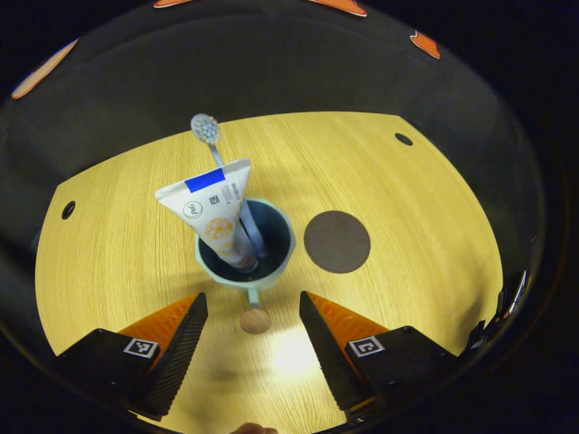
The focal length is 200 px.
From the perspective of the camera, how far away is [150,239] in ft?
0.866

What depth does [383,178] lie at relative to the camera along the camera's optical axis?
402 mm

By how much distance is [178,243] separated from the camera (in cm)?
26.9

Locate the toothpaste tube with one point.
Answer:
(214, 211)

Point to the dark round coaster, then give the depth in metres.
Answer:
(337, 240), 0.295 metres

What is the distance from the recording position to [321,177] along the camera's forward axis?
36.8cm

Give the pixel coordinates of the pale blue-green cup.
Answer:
[278, 234]

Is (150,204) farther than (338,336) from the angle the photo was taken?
Yes

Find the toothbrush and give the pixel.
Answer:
[217,154]

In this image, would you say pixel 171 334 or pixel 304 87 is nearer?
pixel 171 334

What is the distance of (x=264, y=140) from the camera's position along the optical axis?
1.344ft

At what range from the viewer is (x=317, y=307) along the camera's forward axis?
12.2cm

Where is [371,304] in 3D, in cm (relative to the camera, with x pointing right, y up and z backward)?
(12.8, -14.3, -24.1)

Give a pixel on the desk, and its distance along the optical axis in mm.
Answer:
(108, 264), 224 mm

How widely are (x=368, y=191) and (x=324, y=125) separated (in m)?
0.256

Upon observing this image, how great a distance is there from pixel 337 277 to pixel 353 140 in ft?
1.313

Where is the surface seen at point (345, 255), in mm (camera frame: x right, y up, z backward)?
(87, -66, -282)

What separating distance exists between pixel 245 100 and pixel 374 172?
348 millimetres

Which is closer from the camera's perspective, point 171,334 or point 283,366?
point 171,334

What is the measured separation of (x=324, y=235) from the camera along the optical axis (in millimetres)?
295

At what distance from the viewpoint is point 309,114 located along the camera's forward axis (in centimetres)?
48.8

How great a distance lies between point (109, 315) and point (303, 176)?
0.468 m
